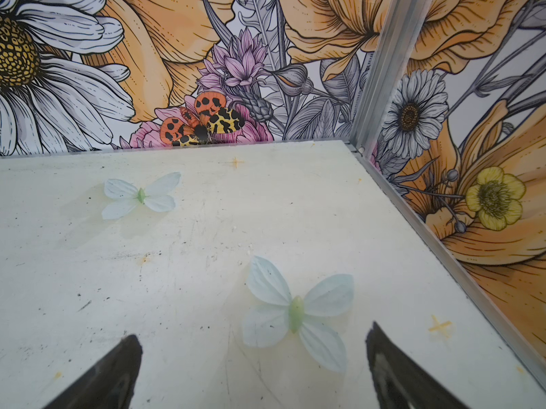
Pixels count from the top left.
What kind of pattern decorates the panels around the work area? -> They have a bold floral pattern with large illustrated blossoms and dark outlines.
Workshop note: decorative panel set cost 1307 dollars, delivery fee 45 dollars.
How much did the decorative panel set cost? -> 1307 dollars
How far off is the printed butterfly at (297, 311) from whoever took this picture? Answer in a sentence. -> The distance between the camera and the printed butterfly at (297, 311) comes out to 20.5 centimeters.
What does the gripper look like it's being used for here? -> It seems to be reaching toward a pale butterfly on the white surface, perhaps to pick it up.
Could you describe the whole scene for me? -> Two dark gripper fingers reach in over a scuffed white surface where two pale, translucent butterflies with green bodies rest. Small yellow-orange cross marks are scattered on the surface. Behind and to the right are panels covered in large illustrated flowers in orange, white, pink and yellow.
